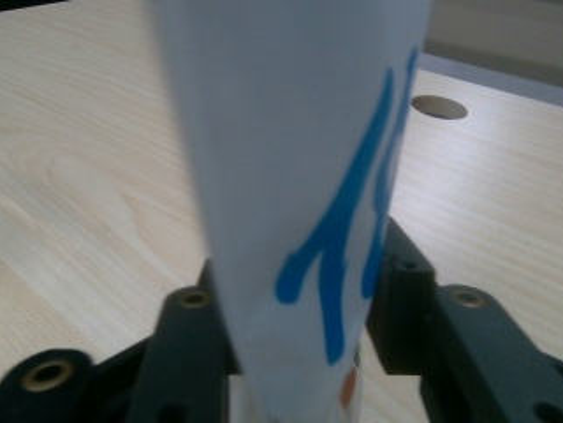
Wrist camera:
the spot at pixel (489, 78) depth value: 105.4 cm
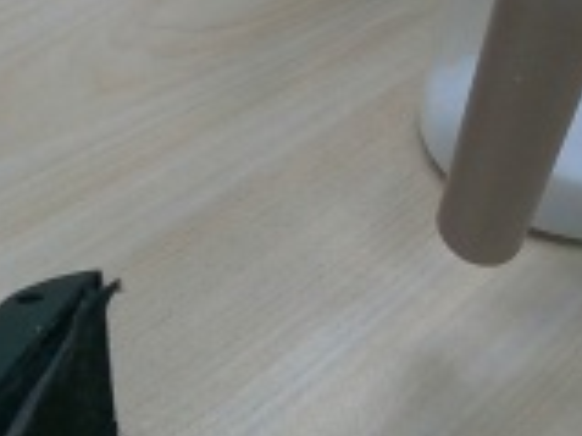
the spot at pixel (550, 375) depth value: 16.5 cm
